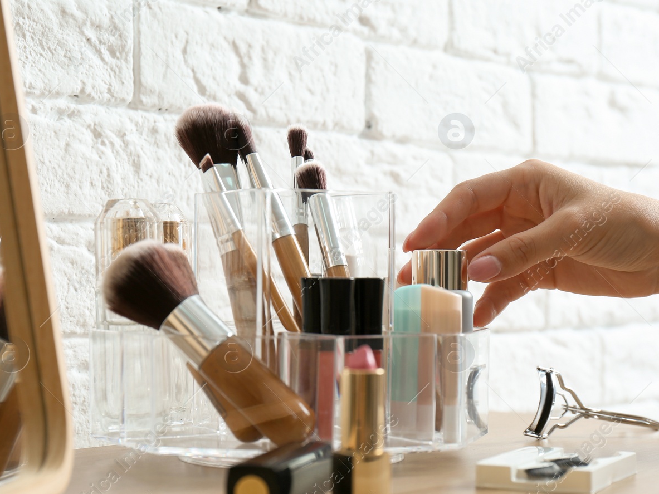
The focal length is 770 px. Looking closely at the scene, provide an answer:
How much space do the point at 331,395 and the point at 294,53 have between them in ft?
1.33

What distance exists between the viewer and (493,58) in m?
0.85

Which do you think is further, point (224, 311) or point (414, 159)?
point (414, 159)

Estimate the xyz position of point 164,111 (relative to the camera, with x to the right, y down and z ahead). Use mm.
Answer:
(-138, -114, 649)

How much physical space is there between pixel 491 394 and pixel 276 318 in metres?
0.44

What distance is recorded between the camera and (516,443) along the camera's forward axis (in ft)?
1.77

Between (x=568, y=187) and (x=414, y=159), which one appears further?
(x=414, y=159)

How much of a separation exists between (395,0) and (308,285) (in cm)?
44

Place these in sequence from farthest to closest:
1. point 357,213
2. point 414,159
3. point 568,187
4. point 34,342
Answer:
point 414,159, point 568,187, point 357,213, point 34,342

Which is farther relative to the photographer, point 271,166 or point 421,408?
point 271,166

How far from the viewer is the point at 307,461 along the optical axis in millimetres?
346

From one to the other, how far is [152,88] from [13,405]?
1.09 ft

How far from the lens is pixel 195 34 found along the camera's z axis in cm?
66

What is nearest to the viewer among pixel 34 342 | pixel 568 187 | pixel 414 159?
pixel 34 342

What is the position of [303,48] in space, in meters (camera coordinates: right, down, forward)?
(-0.02, -0.19, 0.73)

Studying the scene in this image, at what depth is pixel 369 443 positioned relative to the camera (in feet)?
1.18

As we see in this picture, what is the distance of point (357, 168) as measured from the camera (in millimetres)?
756

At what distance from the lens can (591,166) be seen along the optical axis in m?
0.93

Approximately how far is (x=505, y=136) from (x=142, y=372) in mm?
535

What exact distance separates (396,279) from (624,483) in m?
0.32

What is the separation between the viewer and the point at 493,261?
22.2 inches

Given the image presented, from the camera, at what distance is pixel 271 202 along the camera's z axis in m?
0.48

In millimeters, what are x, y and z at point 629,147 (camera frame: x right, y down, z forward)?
(377, -125, 963)
